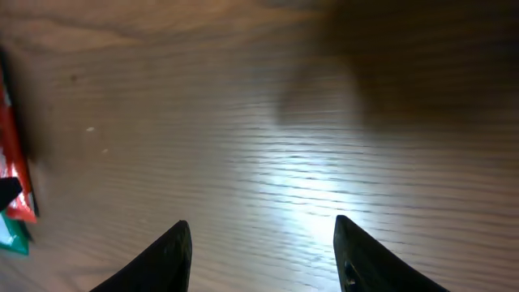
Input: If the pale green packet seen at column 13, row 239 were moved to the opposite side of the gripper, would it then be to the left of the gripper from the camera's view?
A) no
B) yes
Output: A
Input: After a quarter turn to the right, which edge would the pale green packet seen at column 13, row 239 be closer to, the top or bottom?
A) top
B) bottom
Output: A
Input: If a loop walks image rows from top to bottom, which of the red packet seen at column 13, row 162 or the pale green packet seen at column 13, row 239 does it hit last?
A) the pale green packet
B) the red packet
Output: A
